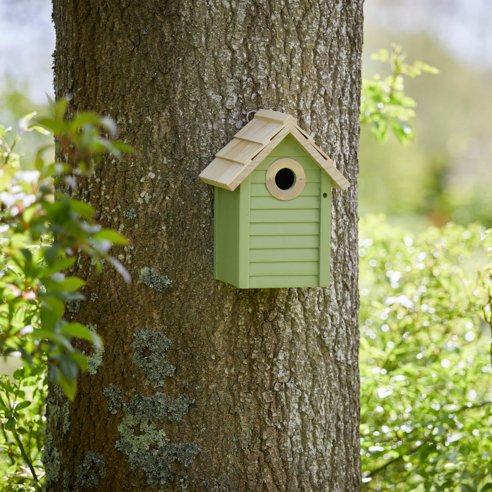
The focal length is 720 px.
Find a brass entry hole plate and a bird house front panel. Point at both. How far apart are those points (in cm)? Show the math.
Brass entry hole plate: pixel (296, 180), depth ≈ 90.0 cm
Bird house front panel: pixel (287, 224), depth ≈ 90.6 cm
Offset across the image ≈ 5.7 cm
Depth offset = 90.6 − 90.0 = 0.6 cm
Total distance = √(offset across the image² + depth offset²) = √(5.7² + 0.6²) = 5.7 cm
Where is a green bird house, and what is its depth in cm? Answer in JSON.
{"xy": [272, 206], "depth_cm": 89.5}
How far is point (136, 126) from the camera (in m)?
0.942
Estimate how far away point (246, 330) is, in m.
0.951
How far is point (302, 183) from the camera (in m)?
0.902
